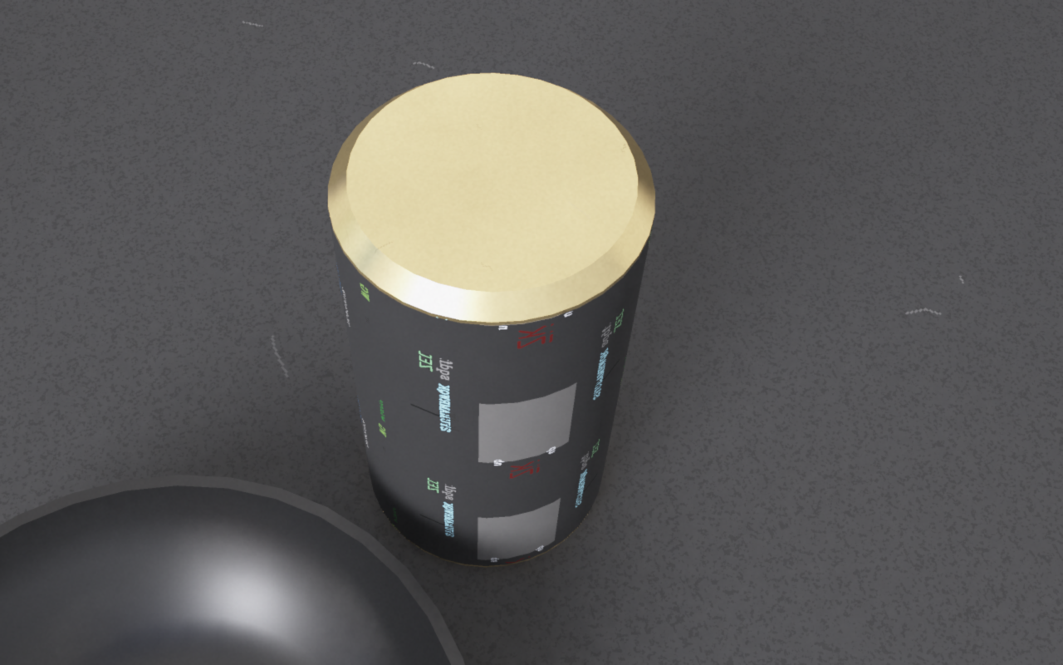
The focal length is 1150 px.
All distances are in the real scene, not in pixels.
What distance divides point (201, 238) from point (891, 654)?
0.24m

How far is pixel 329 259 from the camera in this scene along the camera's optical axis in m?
0.37

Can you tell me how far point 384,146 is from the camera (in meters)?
0.23

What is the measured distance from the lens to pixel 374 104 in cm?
41.0

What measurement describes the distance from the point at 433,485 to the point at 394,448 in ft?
0.04

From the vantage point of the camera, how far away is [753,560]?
317 mm

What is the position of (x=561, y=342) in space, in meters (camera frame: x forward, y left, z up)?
(0.226, -0.006, -0.002)

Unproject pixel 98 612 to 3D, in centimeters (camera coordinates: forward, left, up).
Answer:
(28.8, 10.8, -7.0)

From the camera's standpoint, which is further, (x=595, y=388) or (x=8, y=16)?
(x=8, y=16)

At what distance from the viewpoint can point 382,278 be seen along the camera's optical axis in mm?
218

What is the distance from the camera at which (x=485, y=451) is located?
256mm

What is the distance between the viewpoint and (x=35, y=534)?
278 millimetres

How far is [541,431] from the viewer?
0.25 m

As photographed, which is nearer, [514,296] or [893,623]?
[514,296]

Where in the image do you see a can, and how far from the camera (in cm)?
(489, 306), 21.4 cm

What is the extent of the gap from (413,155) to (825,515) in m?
0.17

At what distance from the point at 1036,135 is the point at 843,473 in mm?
165

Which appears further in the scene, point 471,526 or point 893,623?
point 893,623
